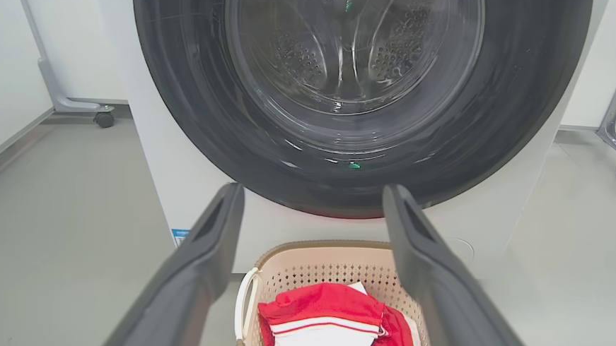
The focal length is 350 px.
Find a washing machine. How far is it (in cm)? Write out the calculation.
Location: (346, 25)
Edge pixels: (124, 82), (572, 82)
Size in the image = 572 − 124 = 448 px
Physical size ≈ 52.7 cm
Distance from the camera = focal length × physical size / size in the image = 350 × 52.7 / 448 = 41.2 cm
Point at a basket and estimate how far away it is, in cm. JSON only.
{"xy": [300, 264], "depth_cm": 55.9}
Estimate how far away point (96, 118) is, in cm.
118.2
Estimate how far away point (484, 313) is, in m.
0.062
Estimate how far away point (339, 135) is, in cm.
48.9
